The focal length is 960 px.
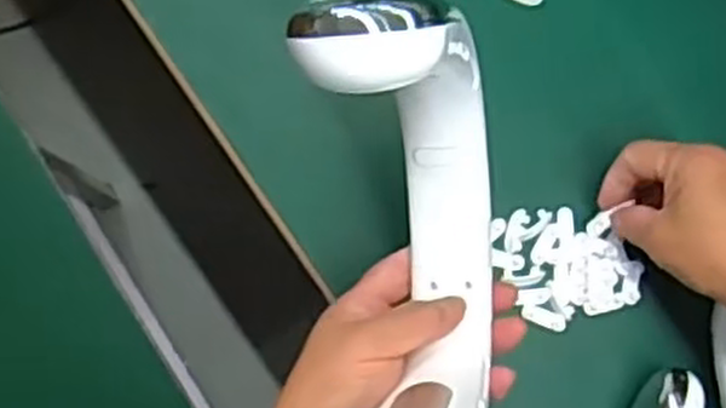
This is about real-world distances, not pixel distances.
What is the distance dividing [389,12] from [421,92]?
152 mm

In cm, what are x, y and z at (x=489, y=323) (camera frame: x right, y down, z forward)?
(6.3, 6.0, 47.3)

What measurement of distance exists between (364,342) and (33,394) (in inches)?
20.27

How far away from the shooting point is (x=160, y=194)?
131.4cm

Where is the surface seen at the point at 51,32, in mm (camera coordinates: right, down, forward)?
(-426, -235, 1363)

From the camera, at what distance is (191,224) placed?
4.294 feet

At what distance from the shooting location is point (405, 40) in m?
0.306

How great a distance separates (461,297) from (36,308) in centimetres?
50.5

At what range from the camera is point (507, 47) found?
0.607 metres

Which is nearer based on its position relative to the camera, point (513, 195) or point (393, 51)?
point (393, 51)

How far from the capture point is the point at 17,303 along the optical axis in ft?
2.798

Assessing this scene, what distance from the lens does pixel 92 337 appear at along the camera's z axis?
2.858ft

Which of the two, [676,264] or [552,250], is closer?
[676,264]

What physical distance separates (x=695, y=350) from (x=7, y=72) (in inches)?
44.98

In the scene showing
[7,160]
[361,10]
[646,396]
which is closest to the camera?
[361,10]

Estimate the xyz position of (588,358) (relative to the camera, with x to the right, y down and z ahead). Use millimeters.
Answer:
(140, 96, 585)

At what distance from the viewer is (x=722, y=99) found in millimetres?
578

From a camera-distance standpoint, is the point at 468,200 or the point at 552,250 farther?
the point at 552,250

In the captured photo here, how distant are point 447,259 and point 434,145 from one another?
2.37 inches

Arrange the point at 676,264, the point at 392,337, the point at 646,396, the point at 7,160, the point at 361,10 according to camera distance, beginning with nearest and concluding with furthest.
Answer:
the point at 361,10, the point at 392,337, the point at 676,264, the point at 646,396, the point at 7,160

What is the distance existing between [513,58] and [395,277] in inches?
7.54

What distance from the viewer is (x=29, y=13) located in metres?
1.384
